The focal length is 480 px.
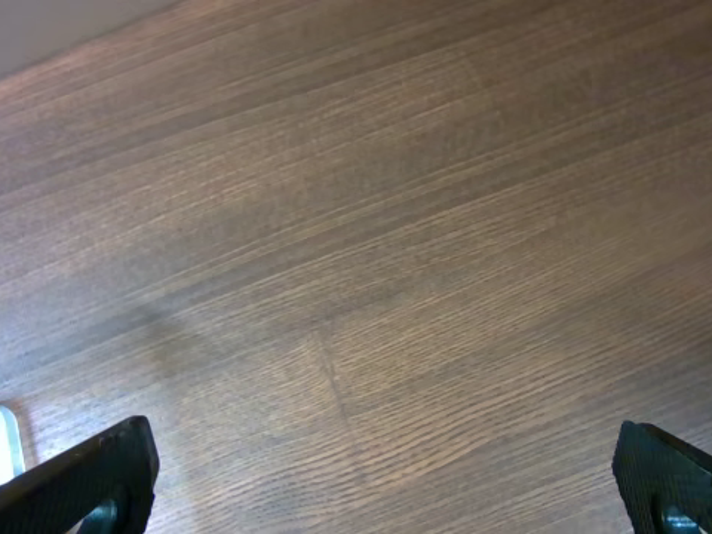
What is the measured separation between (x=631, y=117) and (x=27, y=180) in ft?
1.412

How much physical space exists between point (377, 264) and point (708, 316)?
0.205 metres

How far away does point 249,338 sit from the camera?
0.309m

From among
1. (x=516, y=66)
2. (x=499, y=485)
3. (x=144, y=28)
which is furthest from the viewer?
(x=144, y=28)

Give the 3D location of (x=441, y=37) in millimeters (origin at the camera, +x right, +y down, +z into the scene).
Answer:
(64, -172, 354)

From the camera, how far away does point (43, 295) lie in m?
0.337

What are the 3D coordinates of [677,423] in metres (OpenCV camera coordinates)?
(0.184, 0.090, 0.258)

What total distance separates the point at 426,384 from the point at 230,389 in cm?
11.9

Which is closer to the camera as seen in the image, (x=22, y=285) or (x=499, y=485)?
(x=499, y=485)

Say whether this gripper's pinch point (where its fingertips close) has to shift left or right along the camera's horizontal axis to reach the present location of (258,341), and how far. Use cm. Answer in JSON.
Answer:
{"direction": "left", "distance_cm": 6.8}

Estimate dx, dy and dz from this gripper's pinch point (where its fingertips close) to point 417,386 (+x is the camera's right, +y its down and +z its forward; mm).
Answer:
(29, 37, 191)

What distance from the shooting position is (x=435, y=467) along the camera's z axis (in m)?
0.271

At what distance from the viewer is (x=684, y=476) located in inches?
2.76

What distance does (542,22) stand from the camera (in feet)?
1.135

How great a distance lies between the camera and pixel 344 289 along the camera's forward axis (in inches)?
12.15

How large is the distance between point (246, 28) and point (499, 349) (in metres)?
0.306

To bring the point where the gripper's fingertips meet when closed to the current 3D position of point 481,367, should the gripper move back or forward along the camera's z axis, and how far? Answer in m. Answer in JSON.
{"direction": "forward", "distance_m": 0.188}

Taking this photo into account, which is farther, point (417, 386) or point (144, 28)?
point (144, 28)

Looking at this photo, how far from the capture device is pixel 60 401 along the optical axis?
0.314 m

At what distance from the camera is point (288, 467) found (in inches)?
11.14

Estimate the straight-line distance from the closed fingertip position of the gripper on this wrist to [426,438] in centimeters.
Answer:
19.6

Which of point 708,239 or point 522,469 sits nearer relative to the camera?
point 522,469

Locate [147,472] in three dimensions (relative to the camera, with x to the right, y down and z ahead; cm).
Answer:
(-3.9, 3.9, 9.5)

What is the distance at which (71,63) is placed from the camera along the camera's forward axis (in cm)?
39.2

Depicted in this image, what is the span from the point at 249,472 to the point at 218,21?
0.331 meters

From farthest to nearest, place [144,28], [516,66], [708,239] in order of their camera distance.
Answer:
1. [144,28]
2. [516,66]
3. [708,239]

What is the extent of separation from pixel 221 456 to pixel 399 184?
20.2 cm
